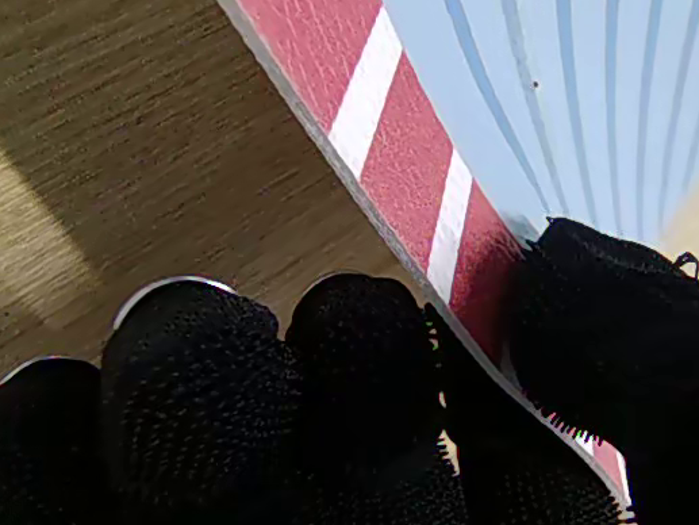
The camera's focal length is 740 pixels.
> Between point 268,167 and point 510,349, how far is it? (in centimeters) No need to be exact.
Roughly 5 cm
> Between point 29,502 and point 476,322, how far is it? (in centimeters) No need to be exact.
Roughly 6 cm
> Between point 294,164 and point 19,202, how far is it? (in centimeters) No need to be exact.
Roughly 4 cm
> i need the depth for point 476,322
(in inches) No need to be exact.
Roughly 4 in
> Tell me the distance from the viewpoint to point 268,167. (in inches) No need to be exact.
Roughly 5 in
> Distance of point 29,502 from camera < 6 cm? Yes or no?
No
